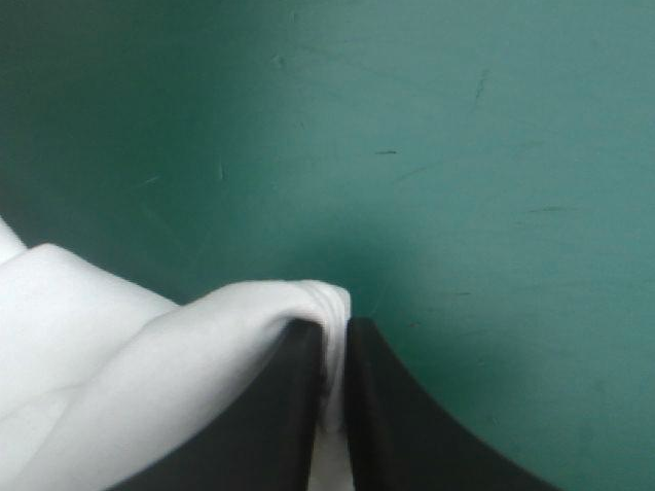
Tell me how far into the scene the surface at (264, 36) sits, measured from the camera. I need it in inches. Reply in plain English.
In this image, the depth of the surface at (264, 36) is roughly 6.6 inches.
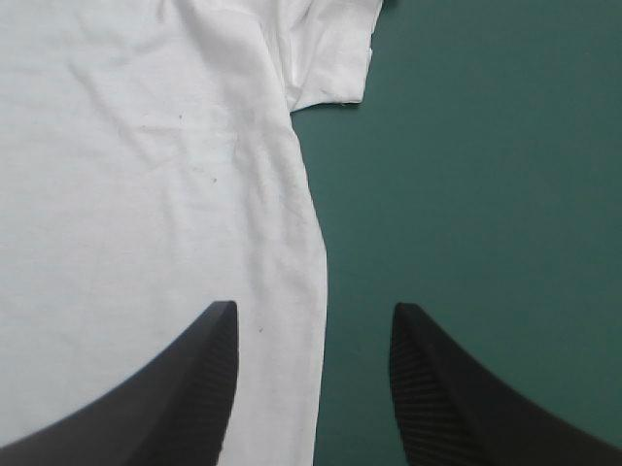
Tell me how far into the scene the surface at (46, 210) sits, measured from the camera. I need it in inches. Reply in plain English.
In this image, the depth of the surface at (46, 210) is roughly 12.9 inches.
